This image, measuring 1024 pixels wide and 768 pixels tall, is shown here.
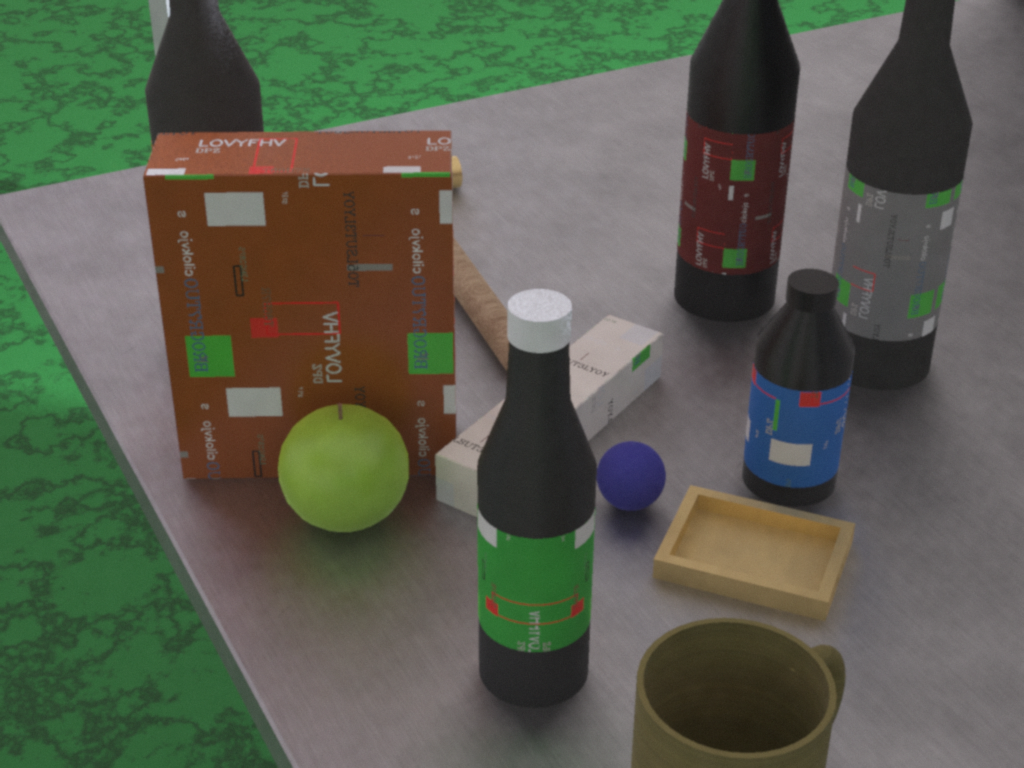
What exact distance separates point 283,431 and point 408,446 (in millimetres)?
78

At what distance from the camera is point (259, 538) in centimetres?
97.9

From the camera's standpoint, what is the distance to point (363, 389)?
994 mm

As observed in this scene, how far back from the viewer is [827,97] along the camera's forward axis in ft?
5.028

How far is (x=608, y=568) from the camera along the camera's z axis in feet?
3.141

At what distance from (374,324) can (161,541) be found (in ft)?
0.643

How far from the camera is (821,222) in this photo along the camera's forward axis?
1322 mm

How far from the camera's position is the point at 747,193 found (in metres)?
1.133

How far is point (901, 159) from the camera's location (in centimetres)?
102.3

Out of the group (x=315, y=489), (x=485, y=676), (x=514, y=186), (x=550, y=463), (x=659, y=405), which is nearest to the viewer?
(x=550, y=463)

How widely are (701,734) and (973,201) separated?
706mm

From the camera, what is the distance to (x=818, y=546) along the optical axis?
0.971 metres

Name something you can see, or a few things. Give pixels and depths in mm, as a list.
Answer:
- ball (631,475): 976 mm
- box (303,288): 954 mm

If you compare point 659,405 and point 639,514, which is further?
point 659,405

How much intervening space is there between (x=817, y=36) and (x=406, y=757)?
3.477 feet

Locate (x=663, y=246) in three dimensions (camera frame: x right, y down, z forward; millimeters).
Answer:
(120, -109, 1287)

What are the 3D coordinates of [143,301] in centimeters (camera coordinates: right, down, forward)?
(-27.5, -6.2, 121.2)

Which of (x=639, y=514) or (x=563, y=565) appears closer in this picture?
(x=563, y=565)
